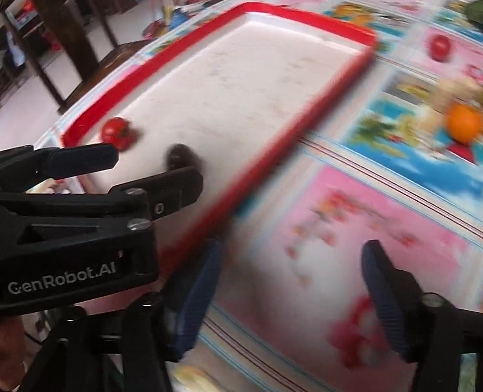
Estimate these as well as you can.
The distance from the camera to the tray at column 244, row 85 is 0.257 m.
From the viewpoint of this photo, the spot at column 482, row 231 is 0.139 m away.
The distance from the camera to the spot at column 279, row 199 is 0.190 m.
In this image, the depth of the spot at column 364, row 338 is roughly 0.132 m.
